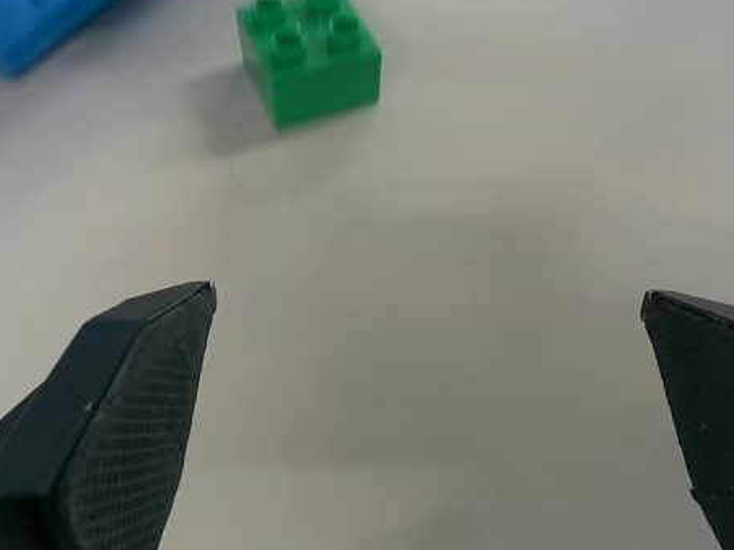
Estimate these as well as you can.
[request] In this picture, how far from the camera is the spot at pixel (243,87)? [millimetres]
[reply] around 189mm
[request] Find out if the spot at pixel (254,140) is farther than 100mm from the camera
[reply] yes
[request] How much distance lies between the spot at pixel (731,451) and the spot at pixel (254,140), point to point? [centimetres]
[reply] around 14.0cm
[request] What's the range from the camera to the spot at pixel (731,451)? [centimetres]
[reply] around 7.6cm
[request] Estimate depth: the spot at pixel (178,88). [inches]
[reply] around 7.5in
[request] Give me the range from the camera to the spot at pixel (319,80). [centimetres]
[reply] around 17.0cm
